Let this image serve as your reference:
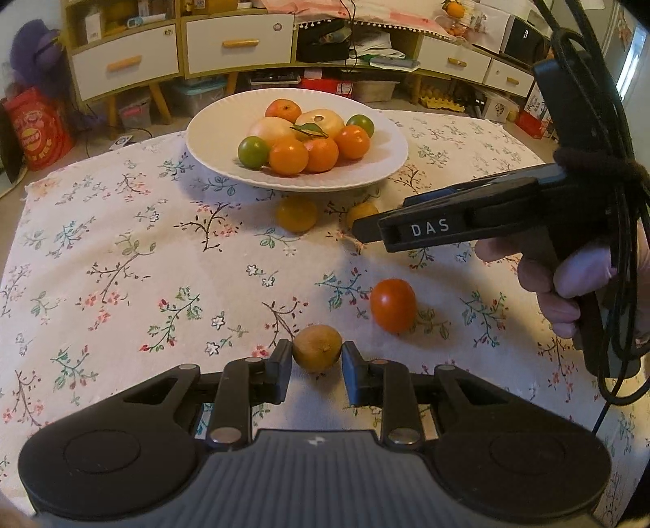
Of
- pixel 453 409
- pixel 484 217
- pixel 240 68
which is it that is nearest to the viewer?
pixel 453 409

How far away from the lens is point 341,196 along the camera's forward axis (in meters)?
0.256

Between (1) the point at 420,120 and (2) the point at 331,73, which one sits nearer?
(1) the point at 420,120

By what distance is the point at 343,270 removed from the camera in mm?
219

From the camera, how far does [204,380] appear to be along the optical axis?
9.2 cm

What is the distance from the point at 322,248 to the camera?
0.229 m

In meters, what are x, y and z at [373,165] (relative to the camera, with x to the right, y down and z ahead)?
(0.051, -0.100, 0.252)

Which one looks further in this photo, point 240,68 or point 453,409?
point 240,68

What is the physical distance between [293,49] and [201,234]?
0.983m

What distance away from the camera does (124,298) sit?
7.11 inches

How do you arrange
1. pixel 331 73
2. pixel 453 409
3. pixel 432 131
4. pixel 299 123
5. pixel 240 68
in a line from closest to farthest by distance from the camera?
pixel 453 409 → pixel 299 123 → pixel 432 131 → pixel 240 68 → pixel 331 73

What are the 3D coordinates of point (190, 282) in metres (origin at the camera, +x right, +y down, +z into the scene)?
(-0.086, 0.003, 0.197)

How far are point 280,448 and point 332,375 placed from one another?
0.117 metres

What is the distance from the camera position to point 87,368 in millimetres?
147

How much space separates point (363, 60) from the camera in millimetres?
928

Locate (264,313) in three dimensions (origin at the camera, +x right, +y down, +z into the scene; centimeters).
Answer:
(-3.3, 2.3, 19.1)

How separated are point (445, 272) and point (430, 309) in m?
0.039

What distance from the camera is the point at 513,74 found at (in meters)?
1.121

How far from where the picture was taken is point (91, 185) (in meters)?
0.243

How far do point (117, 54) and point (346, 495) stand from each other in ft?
3.665

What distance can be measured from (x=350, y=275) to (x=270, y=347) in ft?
0.257

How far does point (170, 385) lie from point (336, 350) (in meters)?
0.085

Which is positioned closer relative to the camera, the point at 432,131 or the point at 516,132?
the point at 432,131
